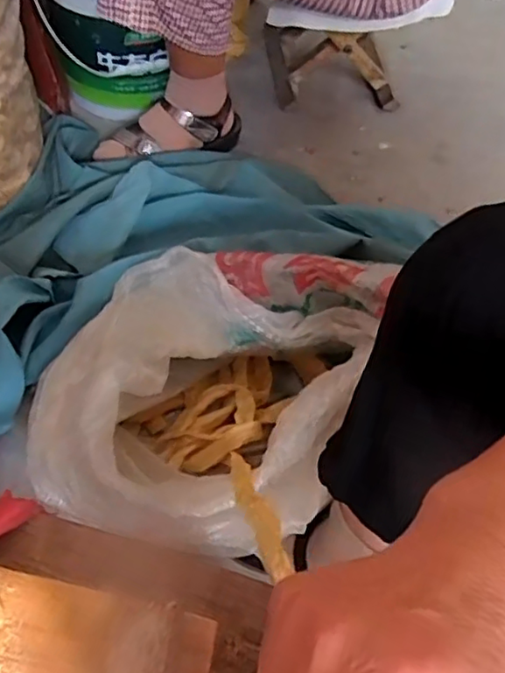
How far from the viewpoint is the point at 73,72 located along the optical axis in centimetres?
89.9

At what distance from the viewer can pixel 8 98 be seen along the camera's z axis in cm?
70.0

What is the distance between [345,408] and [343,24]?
1.953 feet

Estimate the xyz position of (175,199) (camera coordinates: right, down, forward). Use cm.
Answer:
(-10.4, -18.5, 80.4)

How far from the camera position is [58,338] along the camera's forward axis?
2.107 ft

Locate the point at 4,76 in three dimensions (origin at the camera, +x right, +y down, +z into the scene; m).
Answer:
(-0.291, -0.305, 0.685)

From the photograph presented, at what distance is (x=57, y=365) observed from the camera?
0.59 meters

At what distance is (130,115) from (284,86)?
273 mm

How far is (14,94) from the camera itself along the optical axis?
0.72 m

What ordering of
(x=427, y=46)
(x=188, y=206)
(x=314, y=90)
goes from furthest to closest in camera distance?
(x=427, y=46) → (x=314, y=90) → (x=188, y=206)

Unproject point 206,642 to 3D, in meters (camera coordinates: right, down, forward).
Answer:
(-0.021, 0.133, 0.272)

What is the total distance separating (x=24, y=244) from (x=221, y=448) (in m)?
0.36

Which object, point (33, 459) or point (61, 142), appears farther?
point (61, 142)

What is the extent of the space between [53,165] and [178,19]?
0.26 meters

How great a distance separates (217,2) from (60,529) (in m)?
0.63

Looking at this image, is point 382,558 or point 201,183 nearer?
point 382,558

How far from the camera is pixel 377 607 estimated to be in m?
0.19

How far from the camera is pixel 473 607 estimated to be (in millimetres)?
194

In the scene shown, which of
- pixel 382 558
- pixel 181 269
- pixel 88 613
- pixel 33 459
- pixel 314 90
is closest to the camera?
pixel 382 558

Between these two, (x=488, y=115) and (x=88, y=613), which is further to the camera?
(x=488, y=115)

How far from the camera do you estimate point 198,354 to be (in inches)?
25.13

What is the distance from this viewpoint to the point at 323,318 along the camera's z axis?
0.63m
